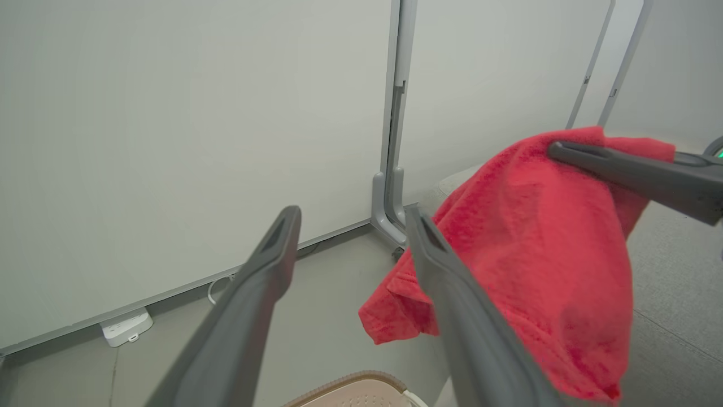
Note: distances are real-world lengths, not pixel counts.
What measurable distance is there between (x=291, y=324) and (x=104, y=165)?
1.654ft

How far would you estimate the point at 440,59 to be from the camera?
76.9 centimetres

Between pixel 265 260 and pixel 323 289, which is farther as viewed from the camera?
pixel 323 289

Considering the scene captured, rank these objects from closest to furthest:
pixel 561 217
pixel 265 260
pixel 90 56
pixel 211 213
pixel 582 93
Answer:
1. pixel 265 260
2. pixel 561 217
3. pixel 90 56
4. pixel 211 213
5. pixel 582 93

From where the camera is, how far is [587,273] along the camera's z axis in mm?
125

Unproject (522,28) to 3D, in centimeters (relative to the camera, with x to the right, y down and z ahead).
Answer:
(52.6, -54.8, 87.6)

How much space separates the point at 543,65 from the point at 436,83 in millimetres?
543

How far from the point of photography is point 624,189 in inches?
5.31

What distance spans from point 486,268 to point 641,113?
4.858 feet

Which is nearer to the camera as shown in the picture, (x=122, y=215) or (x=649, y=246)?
(x=649, y=246)

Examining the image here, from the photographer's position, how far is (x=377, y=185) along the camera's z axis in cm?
85.7

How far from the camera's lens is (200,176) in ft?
1.869

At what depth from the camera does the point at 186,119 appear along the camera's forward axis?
512 mm

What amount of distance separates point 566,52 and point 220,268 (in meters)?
1.448

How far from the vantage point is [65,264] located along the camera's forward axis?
1.636ft

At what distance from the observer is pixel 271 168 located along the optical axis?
2.132ft

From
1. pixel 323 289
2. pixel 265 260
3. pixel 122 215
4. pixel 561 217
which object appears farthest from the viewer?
pixel 323 289

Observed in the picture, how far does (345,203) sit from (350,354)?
1.302ft

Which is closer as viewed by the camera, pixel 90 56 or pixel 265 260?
pixel 265 260

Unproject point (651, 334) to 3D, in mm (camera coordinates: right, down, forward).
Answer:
(330, 159, 292)

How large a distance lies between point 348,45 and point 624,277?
64.2cm

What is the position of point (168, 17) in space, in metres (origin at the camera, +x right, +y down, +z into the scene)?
(-0.319, -0.294, 0.433)

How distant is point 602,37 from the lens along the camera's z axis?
1111mm
